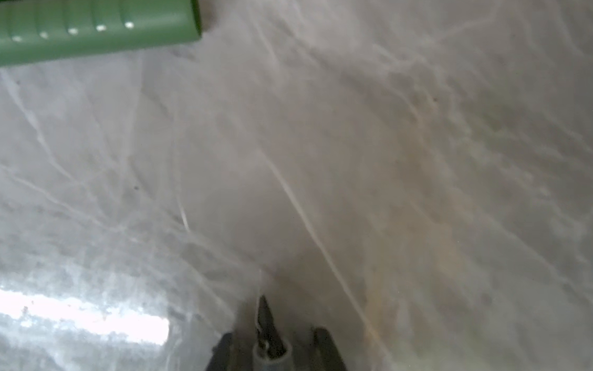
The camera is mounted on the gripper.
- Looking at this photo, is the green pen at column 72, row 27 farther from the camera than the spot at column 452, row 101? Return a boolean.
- False
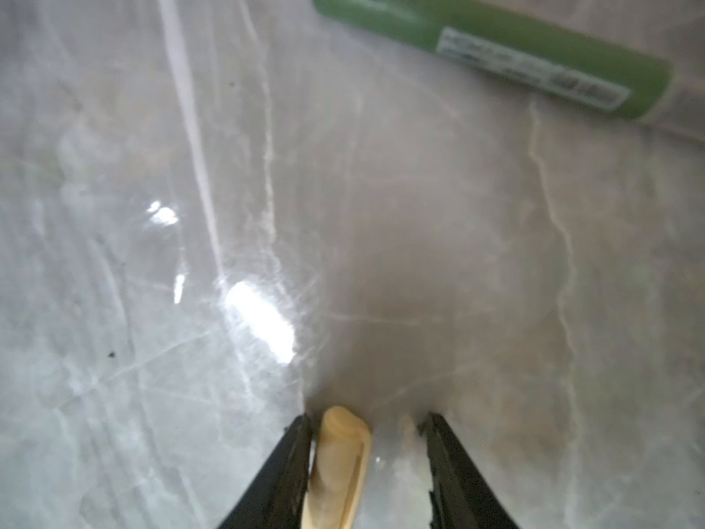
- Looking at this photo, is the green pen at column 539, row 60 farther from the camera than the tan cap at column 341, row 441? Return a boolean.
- False
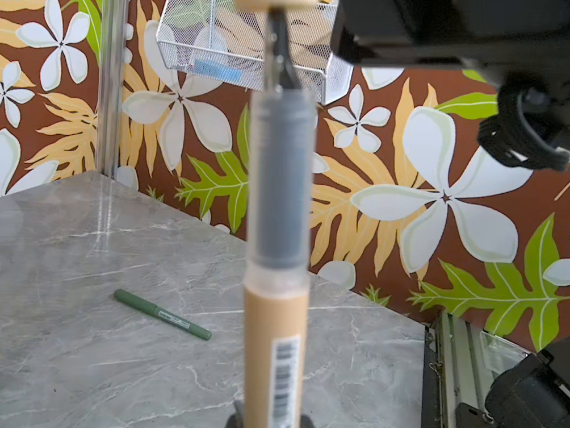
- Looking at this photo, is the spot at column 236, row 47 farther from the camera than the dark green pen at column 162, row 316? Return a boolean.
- True
